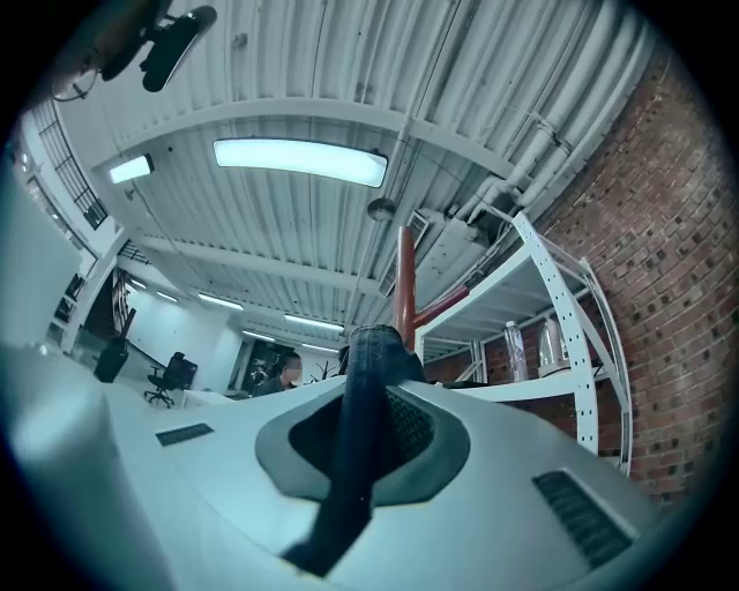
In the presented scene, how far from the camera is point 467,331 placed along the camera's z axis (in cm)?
114.1

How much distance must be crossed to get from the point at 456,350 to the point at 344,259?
165.4 cm

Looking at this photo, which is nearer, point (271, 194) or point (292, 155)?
point (292, 155)

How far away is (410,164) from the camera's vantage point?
1146 millimetres

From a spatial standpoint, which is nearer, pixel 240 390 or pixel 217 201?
pixel 217 201

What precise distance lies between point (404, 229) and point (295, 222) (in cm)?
179.0

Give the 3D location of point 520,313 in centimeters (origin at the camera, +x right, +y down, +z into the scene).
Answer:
(87.7, 12.1, 83.1)

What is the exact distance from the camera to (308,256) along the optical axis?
222.3cm

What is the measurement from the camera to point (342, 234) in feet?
6.06

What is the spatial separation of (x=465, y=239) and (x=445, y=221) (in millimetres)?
231

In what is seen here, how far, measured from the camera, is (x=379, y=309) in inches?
130.42

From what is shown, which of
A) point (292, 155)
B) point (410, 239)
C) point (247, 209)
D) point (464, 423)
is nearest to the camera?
point (464, 423)

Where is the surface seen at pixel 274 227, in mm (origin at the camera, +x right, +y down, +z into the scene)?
(-1119, -760, 1831)

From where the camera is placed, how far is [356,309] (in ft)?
11.23

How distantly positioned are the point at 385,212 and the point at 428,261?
67.9cm

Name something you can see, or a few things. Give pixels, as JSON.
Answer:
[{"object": "dark navy fabric cap", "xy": [348, 463]}]

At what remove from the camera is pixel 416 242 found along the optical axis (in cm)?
143.5

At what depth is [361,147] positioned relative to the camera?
3.490 ft
